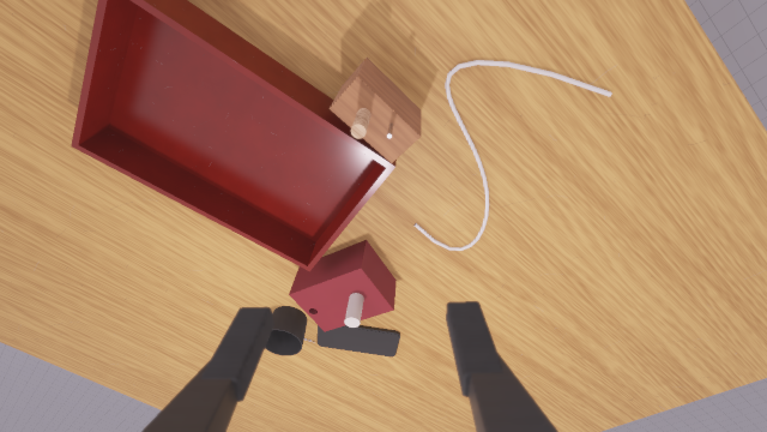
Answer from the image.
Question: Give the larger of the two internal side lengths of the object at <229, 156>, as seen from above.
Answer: 28.4 centimetres

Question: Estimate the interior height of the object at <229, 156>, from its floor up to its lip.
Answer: 4.9 centimetres

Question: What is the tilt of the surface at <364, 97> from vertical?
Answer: 90 deg

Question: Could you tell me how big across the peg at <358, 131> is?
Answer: 1.3 centimetres

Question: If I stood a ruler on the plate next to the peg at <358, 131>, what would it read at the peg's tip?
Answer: 3.8 centimetres

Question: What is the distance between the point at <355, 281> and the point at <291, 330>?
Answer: 16.8 centimetres

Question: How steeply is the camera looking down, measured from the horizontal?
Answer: 54 deg

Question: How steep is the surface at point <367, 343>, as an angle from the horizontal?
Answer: 0 deg

